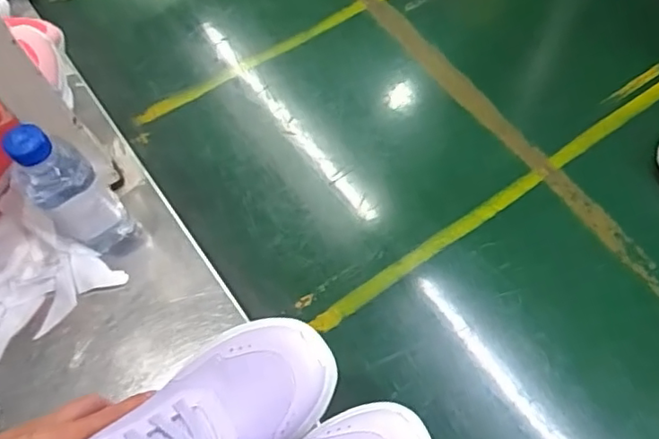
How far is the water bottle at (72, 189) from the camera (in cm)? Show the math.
Endpoints: (10, 129), (127, 252)
Physical size: about 15.8 cm
Apparent size = sqrt((127 - 10)^2 + (252 - 129)^2) = 170 px
Focal length: about 570 px
Distance from the camera = focal length * physical size / apparent size = 570 * 15.8 / 170 = 53.0 cm
